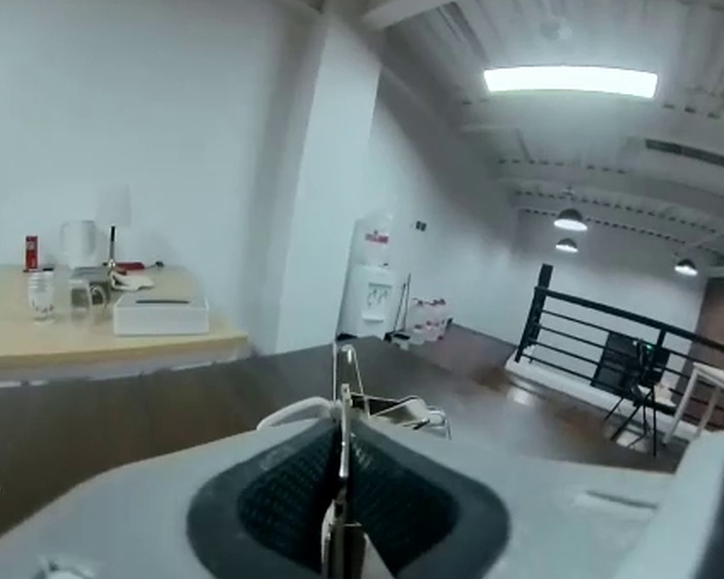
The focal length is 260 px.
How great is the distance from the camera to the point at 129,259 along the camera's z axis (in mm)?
1011

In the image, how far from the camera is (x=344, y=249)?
5.881 ft

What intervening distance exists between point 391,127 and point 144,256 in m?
2.182

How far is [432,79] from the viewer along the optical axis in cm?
223.9

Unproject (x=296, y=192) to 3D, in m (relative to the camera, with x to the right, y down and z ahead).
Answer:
(-0.365, -0.555, 1.402)

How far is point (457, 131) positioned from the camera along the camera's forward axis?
280.4cm

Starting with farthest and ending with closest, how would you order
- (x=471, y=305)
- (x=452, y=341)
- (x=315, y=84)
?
(x=471, y=305) → (x=452, y=341) → (x=315, y=84)

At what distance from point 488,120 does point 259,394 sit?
3396 millimetres

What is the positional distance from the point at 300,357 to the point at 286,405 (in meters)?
0.172

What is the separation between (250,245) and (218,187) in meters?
0.400

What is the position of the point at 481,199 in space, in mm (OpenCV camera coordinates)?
(1955, -1459, 3958)

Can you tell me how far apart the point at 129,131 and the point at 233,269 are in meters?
0.947

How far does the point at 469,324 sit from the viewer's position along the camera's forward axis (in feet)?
16.123

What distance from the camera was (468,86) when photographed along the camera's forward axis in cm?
230.3

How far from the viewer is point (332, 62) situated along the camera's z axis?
130.9 cm

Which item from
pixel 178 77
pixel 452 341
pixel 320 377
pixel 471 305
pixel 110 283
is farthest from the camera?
pixel 471 305

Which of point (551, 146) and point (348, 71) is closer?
point (348, 71)

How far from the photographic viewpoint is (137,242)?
3.372 ft

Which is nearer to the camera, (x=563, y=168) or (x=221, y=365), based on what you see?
(x=221, y=365)

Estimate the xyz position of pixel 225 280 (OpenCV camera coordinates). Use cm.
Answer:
(-82.2, -6.0, 144.0)

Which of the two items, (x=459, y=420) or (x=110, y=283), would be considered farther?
(x=110, y=283)

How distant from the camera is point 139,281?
0.751 metres

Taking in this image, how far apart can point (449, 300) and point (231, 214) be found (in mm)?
3330
